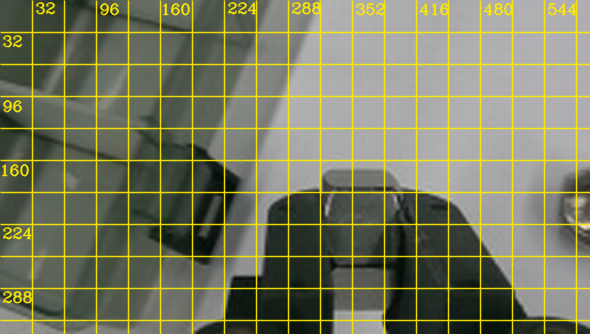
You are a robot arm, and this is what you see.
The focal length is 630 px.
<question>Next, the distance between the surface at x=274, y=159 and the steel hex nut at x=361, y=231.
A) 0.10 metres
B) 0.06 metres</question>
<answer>A)</answer>
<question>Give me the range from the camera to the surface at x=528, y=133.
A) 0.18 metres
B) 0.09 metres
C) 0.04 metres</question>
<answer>A)</answer>
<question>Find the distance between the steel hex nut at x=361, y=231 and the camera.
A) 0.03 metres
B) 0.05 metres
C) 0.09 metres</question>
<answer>C)</answer>
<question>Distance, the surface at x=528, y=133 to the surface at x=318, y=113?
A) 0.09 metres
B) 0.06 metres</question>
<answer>B)</answer>
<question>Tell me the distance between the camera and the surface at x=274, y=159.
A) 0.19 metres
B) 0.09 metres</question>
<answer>A)</answer>
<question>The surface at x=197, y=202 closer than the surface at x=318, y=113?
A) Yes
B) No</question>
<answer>A)</answer>
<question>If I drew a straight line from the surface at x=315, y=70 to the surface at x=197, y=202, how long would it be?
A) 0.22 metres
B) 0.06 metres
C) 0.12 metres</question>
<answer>B)</answer>
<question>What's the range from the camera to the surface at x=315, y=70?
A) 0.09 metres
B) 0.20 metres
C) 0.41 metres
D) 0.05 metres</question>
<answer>B)</answer>
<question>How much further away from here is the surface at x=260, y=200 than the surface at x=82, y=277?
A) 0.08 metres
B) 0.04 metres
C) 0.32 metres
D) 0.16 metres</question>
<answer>B)</answer>
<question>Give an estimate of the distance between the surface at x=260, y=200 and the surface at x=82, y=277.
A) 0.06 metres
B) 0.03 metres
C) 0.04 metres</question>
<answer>A)</answer>
